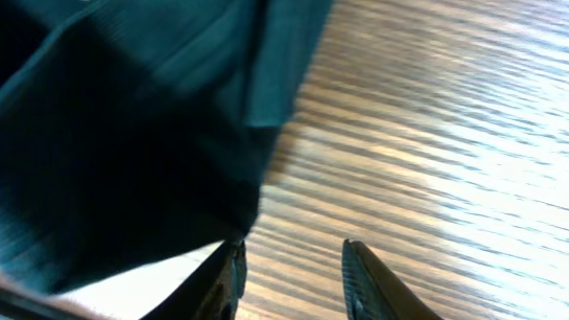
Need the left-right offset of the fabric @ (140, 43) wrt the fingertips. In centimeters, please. Left 5.0 centimeters
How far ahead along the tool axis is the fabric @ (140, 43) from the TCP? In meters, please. 0.039 meters
